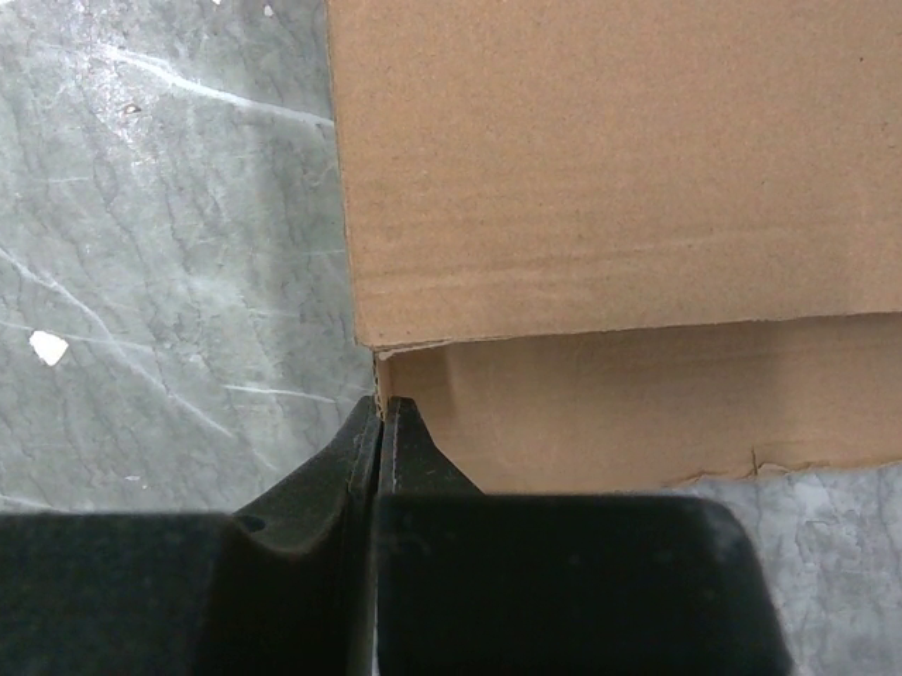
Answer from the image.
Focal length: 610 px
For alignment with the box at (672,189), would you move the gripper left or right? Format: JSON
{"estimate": "right"}

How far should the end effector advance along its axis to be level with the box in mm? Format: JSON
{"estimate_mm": 7}

